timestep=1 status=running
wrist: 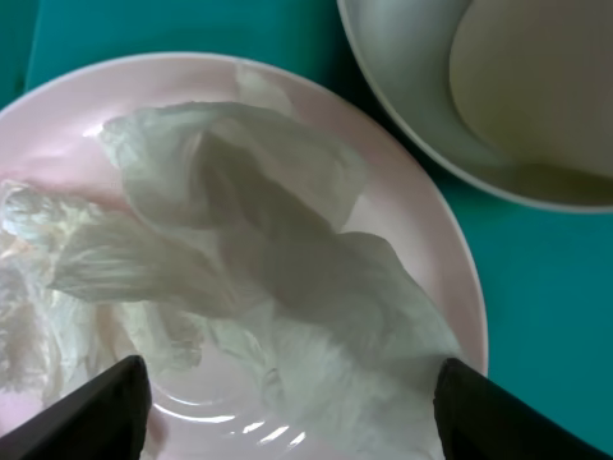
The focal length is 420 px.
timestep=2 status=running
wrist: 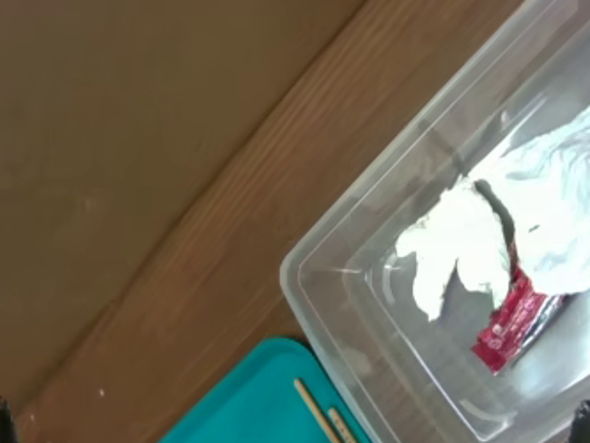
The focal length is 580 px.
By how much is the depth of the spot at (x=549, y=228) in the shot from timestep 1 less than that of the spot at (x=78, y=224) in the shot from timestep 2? 41.0 centimetres
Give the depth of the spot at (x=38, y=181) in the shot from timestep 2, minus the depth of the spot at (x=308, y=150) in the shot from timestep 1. 36.6 centimetres
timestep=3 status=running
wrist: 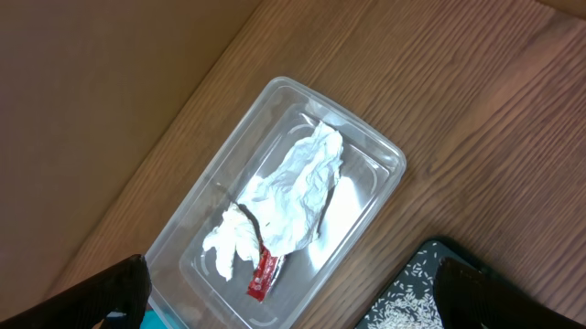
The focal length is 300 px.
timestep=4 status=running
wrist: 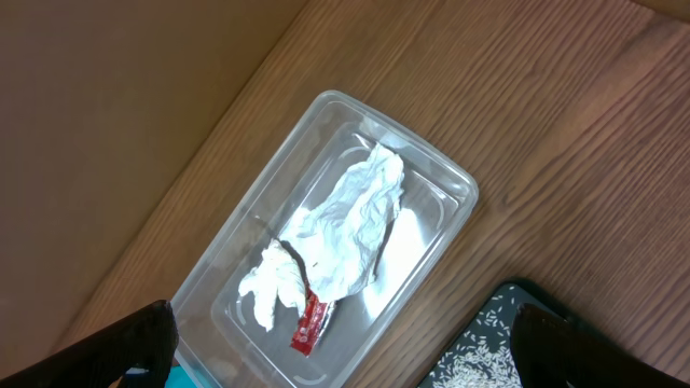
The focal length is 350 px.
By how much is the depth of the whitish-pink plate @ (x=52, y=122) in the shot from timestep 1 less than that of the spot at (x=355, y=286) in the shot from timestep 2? 35.9 centimetres
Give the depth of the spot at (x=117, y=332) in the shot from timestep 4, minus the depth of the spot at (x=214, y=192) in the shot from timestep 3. -35.5 centimetres
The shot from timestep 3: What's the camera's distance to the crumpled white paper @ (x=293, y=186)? 37.8 centimetres
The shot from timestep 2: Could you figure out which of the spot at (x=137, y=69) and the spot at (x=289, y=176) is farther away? the spot at (x=289, y=176)
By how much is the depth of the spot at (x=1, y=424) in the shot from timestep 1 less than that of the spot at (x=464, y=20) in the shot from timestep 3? 25.4 centimetres
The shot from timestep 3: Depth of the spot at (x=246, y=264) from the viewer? 43.1 centimetres
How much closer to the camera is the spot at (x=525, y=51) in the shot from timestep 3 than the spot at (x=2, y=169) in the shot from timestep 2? 9.3 centimetres
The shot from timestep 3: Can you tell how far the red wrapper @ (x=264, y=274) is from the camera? 38.6 centimetres
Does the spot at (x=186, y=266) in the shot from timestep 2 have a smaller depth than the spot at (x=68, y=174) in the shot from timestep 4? nope
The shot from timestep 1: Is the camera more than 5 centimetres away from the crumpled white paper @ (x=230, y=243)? yep
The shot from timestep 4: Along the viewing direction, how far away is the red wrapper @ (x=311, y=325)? 38.6 centimetres
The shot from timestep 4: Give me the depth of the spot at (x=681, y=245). 32.8 centimetres
